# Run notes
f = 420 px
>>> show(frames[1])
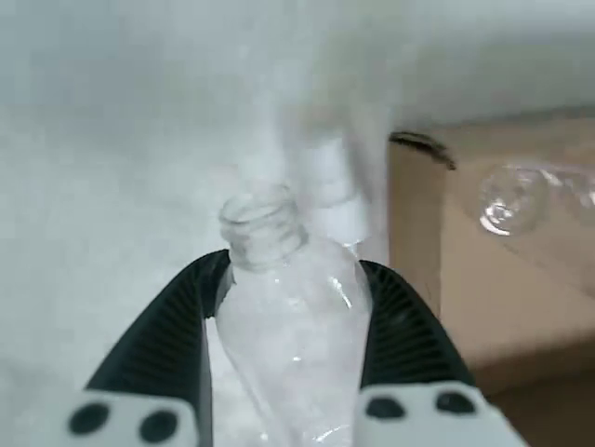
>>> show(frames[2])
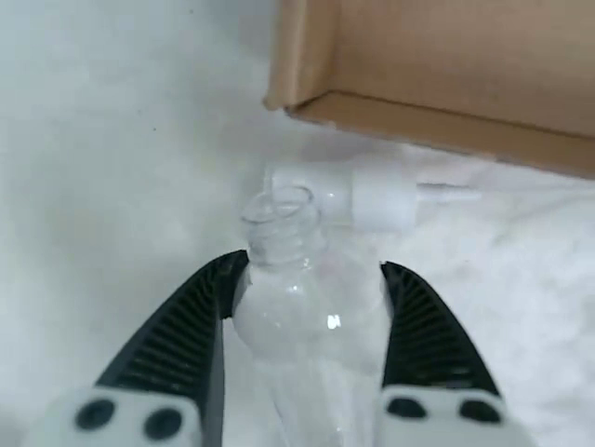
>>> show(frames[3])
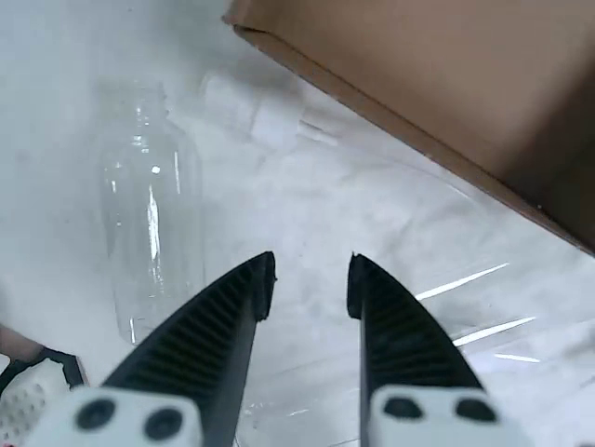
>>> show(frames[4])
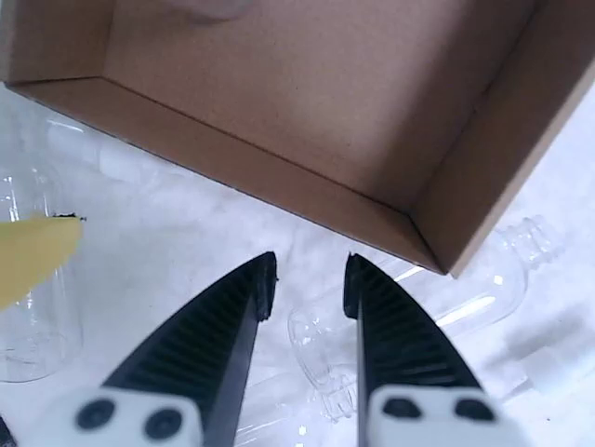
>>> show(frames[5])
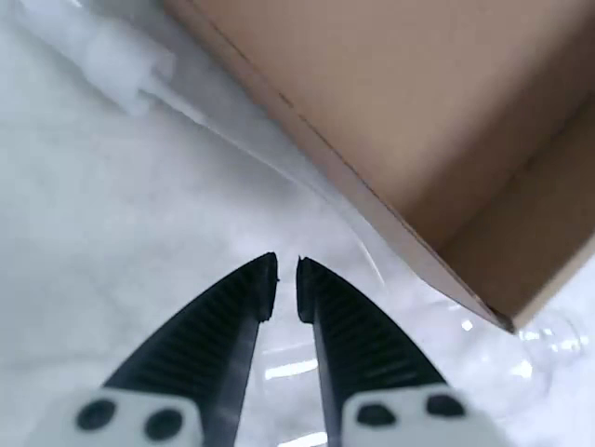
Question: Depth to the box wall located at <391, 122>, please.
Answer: 0.160 m.

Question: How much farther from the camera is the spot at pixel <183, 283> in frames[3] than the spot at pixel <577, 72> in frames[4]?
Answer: 0.103 m.

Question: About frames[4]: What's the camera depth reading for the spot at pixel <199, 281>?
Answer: 0.204 m.

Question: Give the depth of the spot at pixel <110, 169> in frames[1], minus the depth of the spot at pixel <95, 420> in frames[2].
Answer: 0.079 m.

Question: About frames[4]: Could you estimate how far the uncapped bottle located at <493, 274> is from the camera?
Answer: 0.199 m.

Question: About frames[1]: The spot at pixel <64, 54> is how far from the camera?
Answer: 0.138 m.

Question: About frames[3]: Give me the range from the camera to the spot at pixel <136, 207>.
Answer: 0.202 m.

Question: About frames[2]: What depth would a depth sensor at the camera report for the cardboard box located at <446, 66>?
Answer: 0.125 m.

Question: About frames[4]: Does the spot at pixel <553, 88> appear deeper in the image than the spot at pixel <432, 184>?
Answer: No.

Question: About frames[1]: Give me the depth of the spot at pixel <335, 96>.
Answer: 0.153 m.

